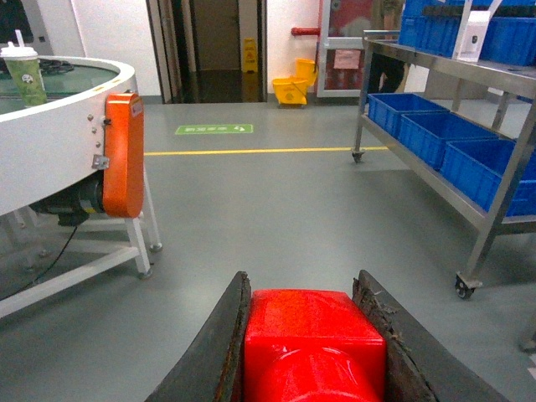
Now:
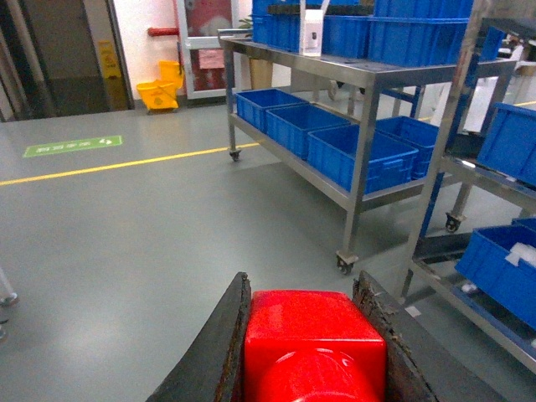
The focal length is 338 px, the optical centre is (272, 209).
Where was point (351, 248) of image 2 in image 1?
[476, 272]
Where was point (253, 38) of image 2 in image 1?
[399, 41]
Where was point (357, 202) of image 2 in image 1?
[494, 223]
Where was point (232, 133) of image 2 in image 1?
[358, 134]
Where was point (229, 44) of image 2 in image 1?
[372, 46]
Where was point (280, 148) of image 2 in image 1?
[410, 155]
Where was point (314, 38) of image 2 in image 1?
[474, 41]
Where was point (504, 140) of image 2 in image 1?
out of view
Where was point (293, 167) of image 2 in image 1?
[422, 175]
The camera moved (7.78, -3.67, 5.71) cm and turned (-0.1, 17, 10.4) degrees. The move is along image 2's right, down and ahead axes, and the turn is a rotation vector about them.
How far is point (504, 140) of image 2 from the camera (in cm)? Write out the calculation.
Same point in image 1: out of view, so can't triangulate
Depth ≈ 92.7 cm
